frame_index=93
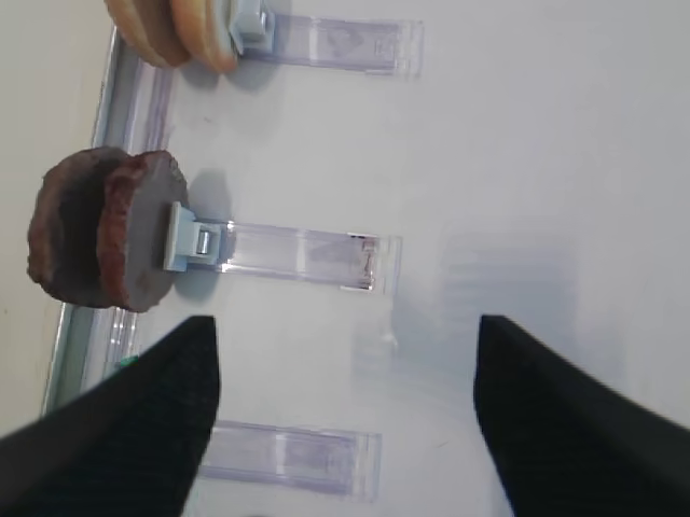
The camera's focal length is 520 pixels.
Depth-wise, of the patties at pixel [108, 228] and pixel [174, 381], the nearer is pixel [174, 381].
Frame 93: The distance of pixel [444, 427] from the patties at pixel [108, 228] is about 0.23 m.
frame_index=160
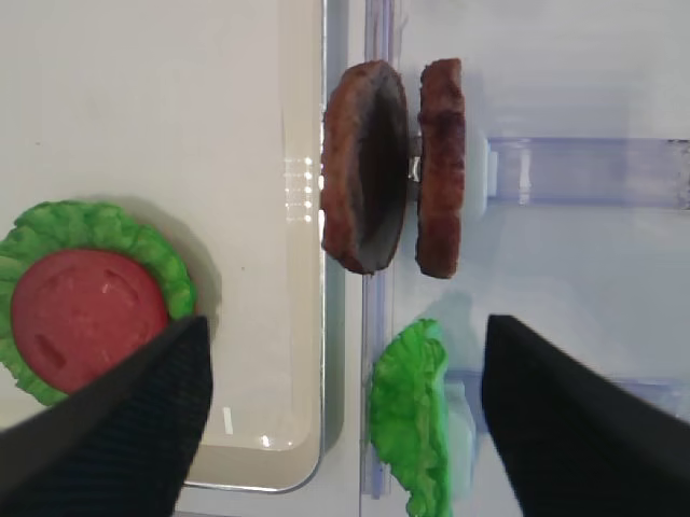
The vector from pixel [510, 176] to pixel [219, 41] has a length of 0.17 m.
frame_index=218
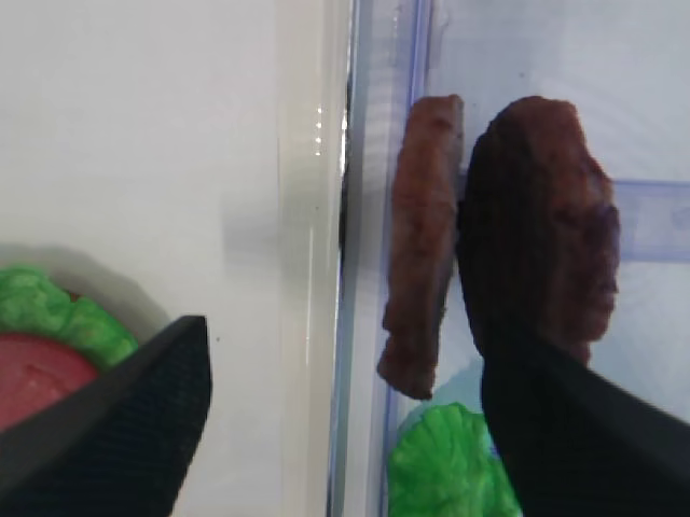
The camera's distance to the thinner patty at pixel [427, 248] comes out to 0.13 m.
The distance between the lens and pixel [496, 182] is 0.17 m.
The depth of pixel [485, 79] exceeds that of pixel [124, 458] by 0.13 m.
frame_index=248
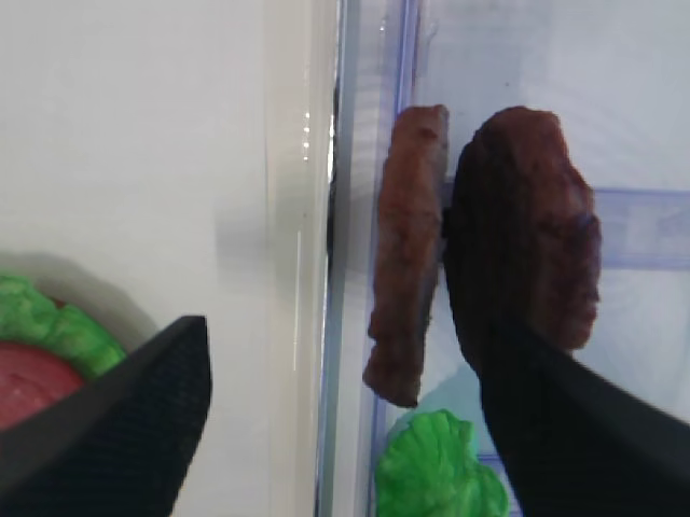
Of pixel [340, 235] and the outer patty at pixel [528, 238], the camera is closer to the outer patty at pixel [528, 238].
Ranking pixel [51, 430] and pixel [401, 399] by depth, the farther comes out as pixel [401, 399].
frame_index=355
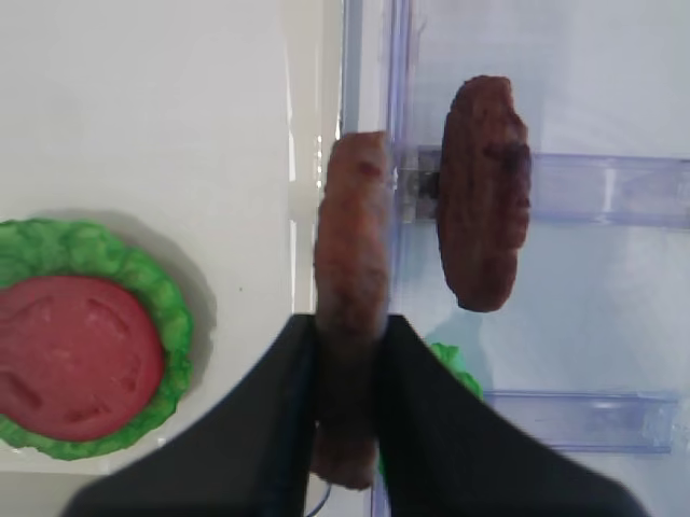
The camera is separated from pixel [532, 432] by 0.29 m.
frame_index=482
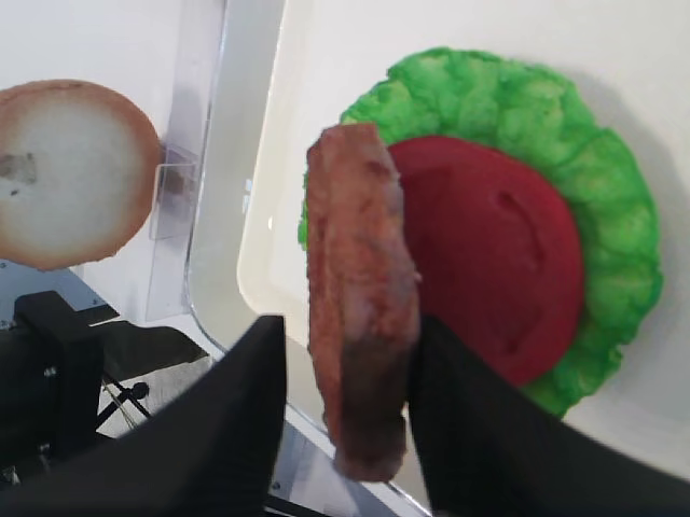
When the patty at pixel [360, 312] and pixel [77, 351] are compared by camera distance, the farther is pixel [77, 351].
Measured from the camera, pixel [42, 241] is 0.25 m away.
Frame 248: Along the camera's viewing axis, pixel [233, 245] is 0.21 m out.
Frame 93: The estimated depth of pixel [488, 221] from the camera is 0.34 m.
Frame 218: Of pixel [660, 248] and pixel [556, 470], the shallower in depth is pixel [556, 470].
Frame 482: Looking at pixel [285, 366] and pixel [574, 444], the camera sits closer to pixel [574, 444].
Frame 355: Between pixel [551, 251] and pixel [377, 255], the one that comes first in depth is pixel [377, 255].
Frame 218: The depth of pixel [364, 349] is 0.23 m.
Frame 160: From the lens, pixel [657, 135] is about 0.26 m away.
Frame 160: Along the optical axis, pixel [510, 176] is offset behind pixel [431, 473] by 0.07 m.
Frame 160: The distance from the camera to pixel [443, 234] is 0.19 m.
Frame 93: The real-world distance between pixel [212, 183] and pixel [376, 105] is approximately 0.12 m.
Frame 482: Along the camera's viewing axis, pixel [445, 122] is 0.17 m out.
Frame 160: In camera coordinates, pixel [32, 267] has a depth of 0.27 m.
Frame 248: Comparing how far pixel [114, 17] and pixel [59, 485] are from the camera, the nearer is pixel [59, 485].
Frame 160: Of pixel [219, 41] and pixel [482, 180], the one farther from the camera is pixel [219, 41].
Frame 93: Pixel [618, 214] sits 0.34 m from the camera.
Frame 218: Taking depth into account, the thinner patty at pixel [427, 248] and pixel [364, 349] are 0.11 m apart.
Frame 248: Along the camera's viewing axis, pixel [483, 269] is 0.17 m out.
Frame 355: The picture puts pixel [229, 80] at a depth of 0.25 m.
